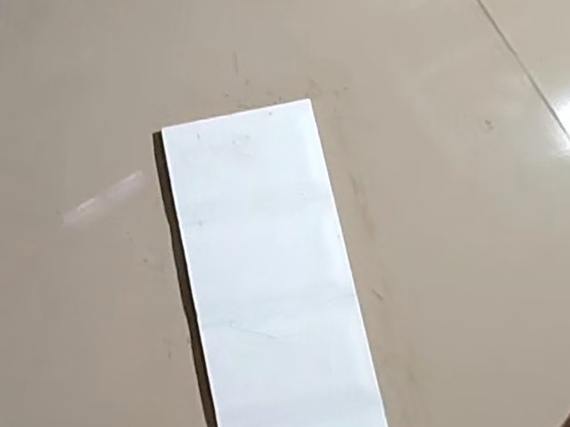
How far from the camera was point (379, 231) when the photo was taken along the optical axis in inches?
15.35

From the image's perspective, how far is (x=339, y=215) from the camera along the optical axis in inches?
14.97

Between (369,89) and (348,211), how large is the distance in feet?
0.276

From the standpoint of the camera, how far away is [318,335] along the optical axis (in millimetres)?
375

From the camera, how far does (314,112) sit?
0.386 metres

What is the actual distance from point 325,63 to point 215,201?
0.390 ft

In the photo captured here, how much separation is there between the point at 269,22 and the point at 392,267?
0.589 ft

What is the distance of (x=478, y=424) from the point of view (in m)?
0.391

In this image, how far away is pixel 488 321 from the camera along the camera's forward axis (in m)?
0.398

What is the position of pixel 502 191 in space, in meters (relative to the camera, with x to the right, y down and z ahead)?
(0.138, -0.015, 0.403)

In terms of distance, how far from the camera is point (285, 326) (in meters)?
0.374

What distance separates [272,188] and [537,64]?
194mm

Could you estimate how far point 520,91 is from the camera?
1.331 ft

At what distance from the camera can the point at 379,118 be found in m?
0.399

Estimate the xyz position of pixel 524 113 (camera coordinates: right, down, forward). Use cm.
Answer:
(15.4, -6.6, 40.5)

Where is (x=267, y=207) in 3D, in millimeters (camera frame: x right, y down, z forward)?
(-12, -4, 374)

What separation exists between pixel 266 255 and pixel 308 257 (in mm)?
26

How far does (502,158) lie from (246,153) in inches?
6.56
